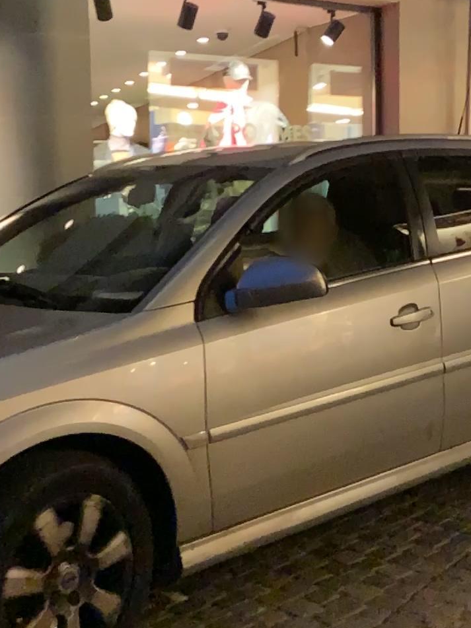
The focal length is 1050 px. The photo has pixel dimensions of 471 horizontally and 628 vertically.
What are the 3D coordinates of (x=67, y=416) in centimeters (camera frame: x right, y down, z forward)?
(-42, 26, 266)

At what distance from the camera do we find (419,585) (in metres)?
3.31

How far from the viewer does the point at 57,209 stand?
396cm

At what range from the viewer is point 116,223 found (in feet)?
11.5

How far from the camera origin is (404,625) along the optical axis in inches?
119

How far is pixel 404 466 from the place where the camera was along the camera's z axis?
11.8ft

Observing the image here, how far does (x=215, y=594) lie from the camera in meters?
3.27

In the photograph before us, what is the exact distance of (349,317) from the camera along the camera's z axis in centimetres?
333

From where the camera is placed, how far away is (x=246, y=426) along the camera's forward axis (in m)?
3.08

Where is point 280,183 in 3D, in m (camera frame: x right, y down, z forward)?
(0.14, -0.41, 3.33)

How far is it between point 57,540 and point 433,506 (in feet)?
6.03

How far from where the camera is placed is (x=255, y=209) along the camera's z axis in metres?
3.23

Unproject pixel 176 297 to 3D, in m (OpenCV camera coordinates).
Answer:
(-0.17, -0.05, 2.99)
